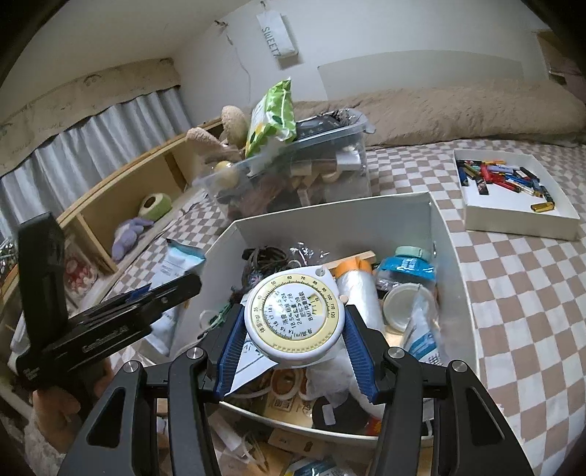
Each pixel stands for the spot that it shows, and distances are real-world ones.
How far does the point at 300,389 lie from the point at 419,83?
4.035ft

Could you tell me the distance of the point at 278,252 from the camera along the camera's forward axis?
0.339 meters

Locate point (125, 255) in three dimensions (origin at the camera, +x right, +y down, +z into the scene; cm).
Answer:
(-63.8, 1.1, 67.7)

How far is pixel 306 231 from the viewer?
335mm

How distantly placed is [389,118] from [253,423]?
0.943m

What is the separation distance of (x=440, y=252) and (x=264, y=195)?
0.340 meters

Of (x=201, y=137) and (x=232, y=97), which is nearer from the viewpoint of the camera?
(x=201, y=137)

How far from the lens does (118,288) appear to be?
539 millimetres

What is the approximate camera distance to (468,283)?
0.780ft

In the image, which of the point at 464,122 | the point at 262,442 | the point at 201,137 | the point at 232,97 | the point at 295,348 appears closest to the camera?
the point at 295,348

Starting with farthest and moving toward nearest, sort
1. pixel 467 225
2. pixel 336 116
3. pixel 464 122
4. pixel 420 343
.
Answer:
pixel 464 122 → pixel 336 116 → pixel 467 225 → pixel 420 343

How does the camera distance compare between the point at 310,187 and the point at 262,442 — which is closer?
the point at 262,442

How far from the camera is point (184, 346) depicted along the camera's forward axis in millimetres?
224

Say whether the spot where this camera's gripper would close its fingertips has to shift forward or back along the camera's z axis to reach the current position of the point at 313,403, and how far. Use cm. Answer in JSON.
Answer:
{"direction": "forward", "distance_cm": 4.3}

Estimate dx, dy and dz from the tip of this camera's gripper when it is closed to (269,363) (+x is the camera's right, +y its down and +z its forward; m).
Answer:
(-0.021, 0.051, 0.032)

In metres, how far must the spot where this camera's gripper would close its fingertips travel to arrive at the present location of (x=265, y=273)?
0.184

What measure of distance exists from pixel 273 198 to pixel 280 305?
0.367 metres

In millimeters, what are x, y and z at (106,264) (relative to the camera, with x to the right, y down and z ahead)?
(-643, 41, 571)

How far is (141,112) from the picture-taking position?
33.72 inches

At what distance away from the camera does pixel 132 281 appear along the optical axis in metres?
0.548

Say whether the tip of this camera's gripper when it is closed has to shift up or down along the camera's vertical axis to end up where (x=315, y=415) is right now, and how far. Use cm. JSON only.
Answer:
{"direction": "down", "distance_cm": 10.8}

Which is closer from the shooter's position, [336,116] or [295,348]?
[295,348]

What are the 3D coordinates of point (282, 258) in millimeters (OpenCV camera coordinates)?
(-19, 9, 332)

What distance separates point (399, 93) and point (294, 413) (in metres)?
1.067

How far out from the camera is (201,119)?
1.200 metres

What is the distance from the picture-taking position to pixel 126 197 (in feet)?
2.623

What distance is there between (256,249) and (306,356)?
0.254m
